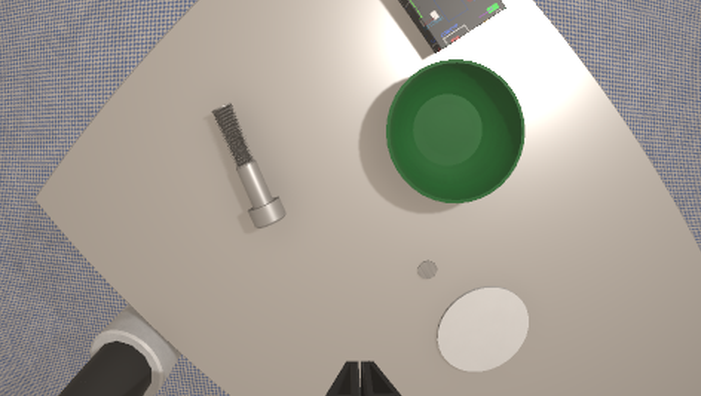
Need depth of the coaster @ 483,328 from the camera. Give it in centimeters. approx. 44.5 cm
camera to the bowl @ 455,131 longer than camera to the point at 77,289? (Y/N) N
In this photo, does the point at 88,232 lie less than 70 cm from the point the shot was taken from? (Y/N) Y
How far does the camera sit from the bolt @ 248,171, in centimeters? approx. 38.7 cm
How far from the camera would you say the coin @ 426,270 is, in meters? approx. 0.432 m
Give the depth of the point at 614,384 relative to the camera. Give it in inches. approx. 18.6 in
